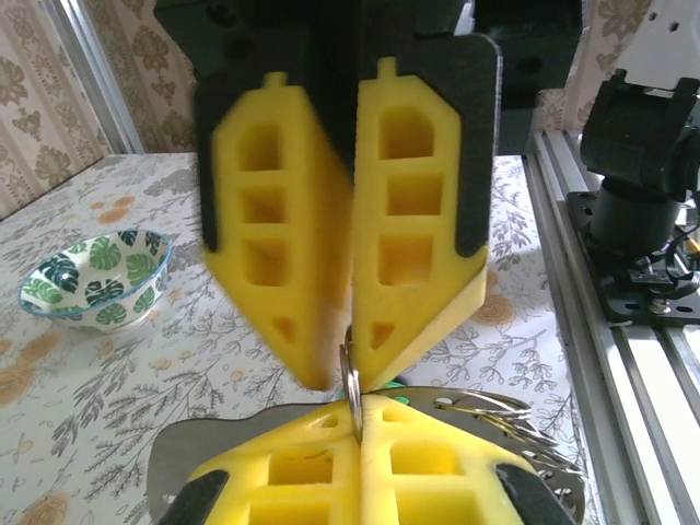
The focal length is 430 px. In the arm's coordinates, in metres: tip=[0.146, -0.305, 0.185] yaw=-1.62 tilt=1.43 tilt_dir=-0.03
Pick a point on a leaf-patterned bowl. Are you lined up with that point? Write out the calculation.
Leaf-patterned bowl: at (101, 284)
Going straight down, the gripper lands at: (361, 419)
Offset right in the image ≈ -0.270 m
Offset up in the image ≈ 0.269 m
Image right, in the arm's axes = (cos(yaw), sin(yaw)) = (cos(-1.62), sin(-1.62)) = (-0.049, -0.999)
Image up, in the arm's axes = (-sin(yaw), cos(yaw)) = (0.999, -0.049)
Move = offset right * image right + offset up * image up = -0.270 * (-0.049, -0.999) + 0.269 * (0.999, -0.049) = (0.282, 0.257) m
New position = tip + move = (0.146, -0.305) + (0.282, 0.257) = (0.428, -0.048) m
Length of the move = sqrt(0.282^2 + 0.257^2) = 0.382 m
Lined up (within 0.02 m)? 0.382 >= 0.02, so no
